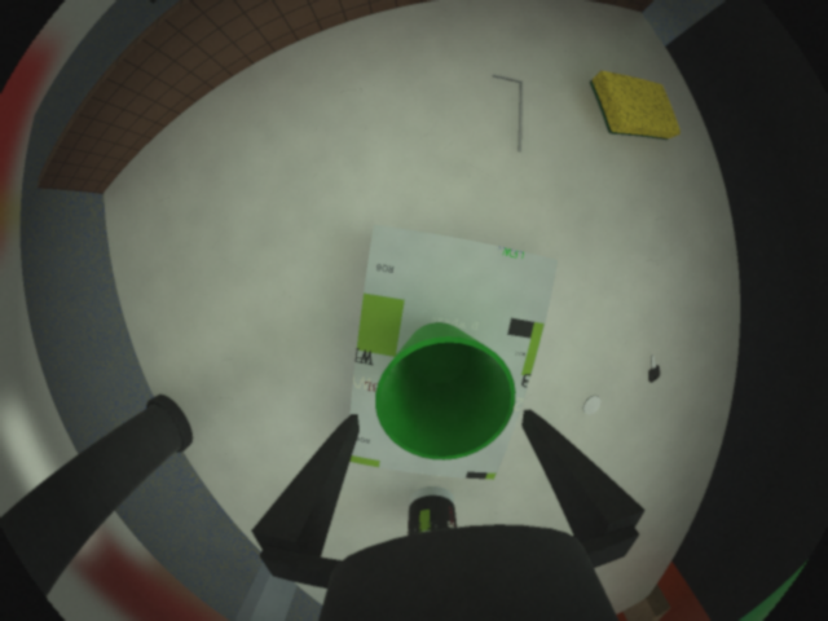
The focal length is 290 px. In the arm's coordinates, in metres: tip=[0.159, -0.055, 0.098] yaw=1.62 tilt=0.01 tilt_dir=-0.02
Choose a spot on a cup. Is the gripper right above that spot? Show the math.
Cup: at (444, 395)
Going straight down, the gripper lands at: (435, 368)
Gap right in the picture ≈ 0.006 m
Gap up in the picture ≈ -0.016 m
Picture right, in the arm's axes = (cos(yaw), sin(yaw)) = (cos(1.62), sin(1.62)) = (-0.049, 0.999)
Picture up, in the arm's axes = (-sin(yaw), cos(yaw)) = (-0.999, -0.049)
Move = gap right · picture right + gap up · picture up = 0.006 · (-0.049, 0.999) + (-0.016) · (-0.999, -0.049) = (0.016, 0.007) m
Target = tip + move = (0.159, -0.055) + (0.016, 0.007) = (0.175, -0.048) m
Distance to move = √(0.016² + 0.007²) = 0.017 m
Lined up (within 0.02 m)? 0.017 < 0.02, so yes
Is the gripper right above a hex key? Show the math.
Hex key: at (520, 106)
Going straight down, the gripper lands at: (435, 368)
Gap right in the picture ≈ 0.090 m
Gap up in the picture ≈ 0.244 m
Picture right, in the arm's axes = (cos(yaw), sin(yaw)) = (cos(1.62), sin(1.62)) = (-0.049, 0.999)
Picture up, in the arm's axes = (-sin(yaw), cos(yaw)) = (-0.999, -0.049)
Move = gap right · picture right + gap up · picture up = 0.090 · (-0.049, 0.999) + 0.244 · (-0.999, -0.049) = (-0.248, 0.078) m
Target = tip + move = (0.159, -0.055) + (-0.248, 0.078) = (-0.089, 0.023) m
Distance to move = √((-0.248)² + 0.078²) = 0.260 m
Lined up (within 0.02 m)? 0.260 ≥ 0.02, so no
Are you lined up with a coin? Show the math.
Coin: at (591, 404)
Going straight down, the gripper lands at: (435, 368)
Gap right in the picture ≈ 0.180 m
Gap up in the picture ≈ -0.067 m
Picture right, in the arm's axes = (cos(yaw), sin(yaw)) = (cos(1.62), sin(1.62)) = (-0.049, 0.999)
Picture up, in the arm's axes = (-sin(yaw), cos(yaw)) = (-0.999, -0.049)
Move = gap right · picture right + gap up · picture up = 0.180 · (-0.049, 0.999) + (-0.067) · (-0.999, -0.049) = (0.058, 0.183) m
Target = tip + move = (0.159, -0.055) + (0.058, 0.183) = (0.217, 0.128) m
Distance to move = √(0.058² + 0.183²) = 0.192 m
Lined up (within 0.02 m)? 0.192 ≥ 0.02, so no
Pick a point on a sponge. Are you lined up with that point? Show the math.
Sponge: at (634, 106)
Going straight down, the gripper lands at: (435, 368)
Gap right in the picture ≈ 0.219 m
Gap up in the picture ≈ 0.263 m
Picture right, in the arm's axes = (cos(yaw), sin(yaw)) = (cos(1.62), sin(1.62)) = (-0.049, 0.999)
Picture up, in the arm's axes = (-sin(yaw), cos(yaw)) = (-0.999, -0.049)
Move = gap right · picture right + gap up · picture up = 0.219 · (-0.049, 0.999) + 0.263 · (-0.999, -0.049) = (-0.273, 0.206) m
Target = tip + move = (0.159, -0.055) + (-0.273, 0.206) = (-0.114, 0.151) m
Distance to move = √((-0.273)² + 0.206²) = 0.342 m
Lined up (within 0.02 m)? 0.342 ≥ 0.02, so no
